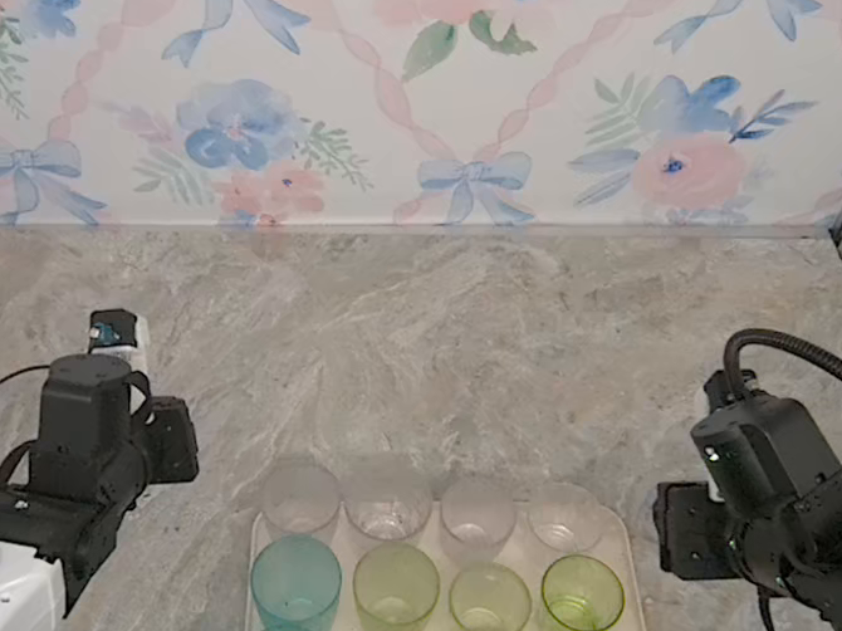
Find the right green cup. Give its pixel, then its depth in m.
(582, 595), 0.903 m
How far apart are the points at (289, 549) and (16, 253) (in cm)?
62.1
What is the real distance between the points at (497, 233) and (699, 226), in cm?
28.4
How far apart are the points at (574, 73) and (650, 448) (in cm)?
44.5
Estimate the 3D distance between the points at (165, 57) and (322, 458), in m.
0.499
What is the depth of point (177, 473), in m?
0.771
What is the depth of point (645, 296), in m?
1.185
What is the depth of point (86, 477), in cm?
64.2
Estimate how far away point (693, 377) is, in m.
1.101
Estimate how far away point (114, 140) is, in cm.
117.4
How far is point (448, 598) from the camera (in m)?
0.842
